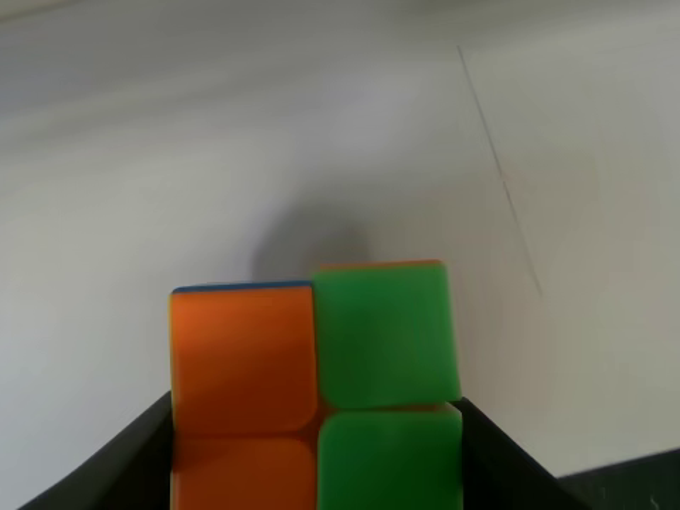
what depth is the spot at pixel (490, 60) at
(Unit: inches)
Approximately 6.9 inches
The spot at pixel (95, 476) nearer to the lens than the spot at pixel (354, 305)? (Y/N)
Y
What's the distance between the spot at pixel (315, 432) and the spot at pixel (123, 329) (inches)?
Approximately 3.7 inches
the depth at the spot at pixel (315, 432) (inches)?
Approximately 3.5 inches
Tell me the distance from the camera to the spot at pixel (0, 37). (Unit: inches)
Approximately 6.9 inches
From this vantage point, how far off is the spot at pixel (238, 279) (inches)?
Approximately 6.1 inches
